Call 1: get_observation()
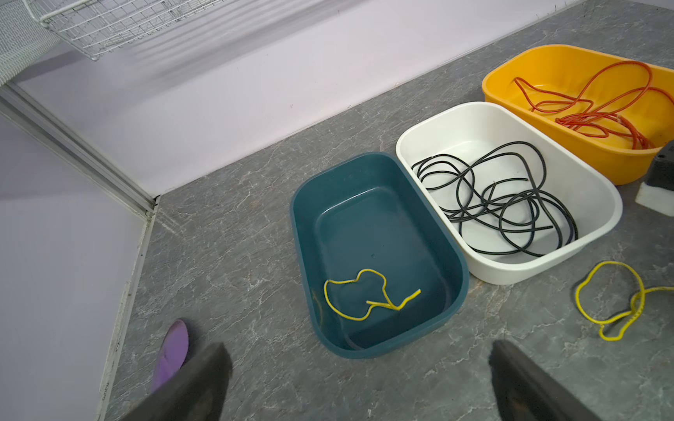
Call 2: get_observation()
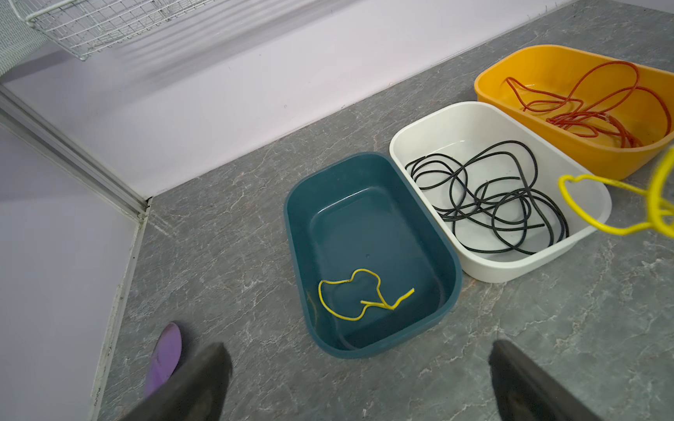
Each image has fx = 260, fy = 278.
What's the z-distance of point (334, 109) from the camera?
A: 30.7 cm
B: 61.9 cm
B
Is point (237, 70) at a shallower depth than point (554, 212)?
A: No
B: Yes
A
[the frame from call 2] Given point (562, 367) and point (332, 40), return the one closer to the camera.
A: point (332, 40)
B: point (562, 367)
B
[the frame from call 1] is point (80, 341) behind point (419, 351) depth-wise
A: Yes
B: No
A
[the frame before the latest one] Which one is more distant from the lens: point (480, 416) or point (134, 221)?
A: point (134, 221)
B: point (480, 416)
A
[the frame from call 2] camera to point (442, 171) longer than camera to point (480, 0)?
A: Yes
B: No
B
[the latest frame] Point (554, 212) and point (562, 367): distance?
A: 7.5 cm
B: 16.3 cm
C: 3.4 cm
B
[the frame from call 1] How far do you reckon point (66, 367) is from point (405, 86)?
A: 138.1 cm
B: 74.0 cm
B
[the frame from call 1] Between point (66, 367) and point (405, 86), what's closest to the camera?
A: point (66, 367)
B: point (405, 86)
A
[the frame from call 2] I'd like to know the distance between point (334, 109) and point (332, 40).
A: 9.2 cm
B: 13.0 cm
B
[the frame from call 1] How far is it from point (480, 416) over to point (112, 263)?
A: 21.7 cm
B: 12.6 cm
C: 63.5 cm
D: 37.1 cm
C
